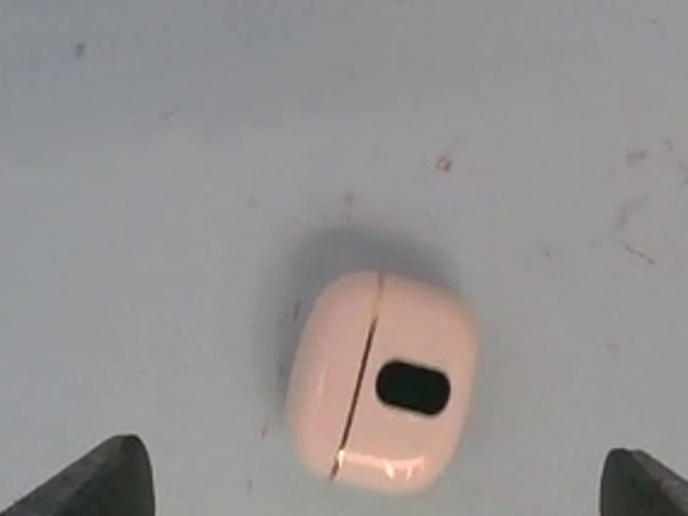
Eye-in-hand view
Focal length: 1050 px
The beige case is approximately four centimetres in width.
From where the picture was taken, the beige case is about twenty-six centimetres away.
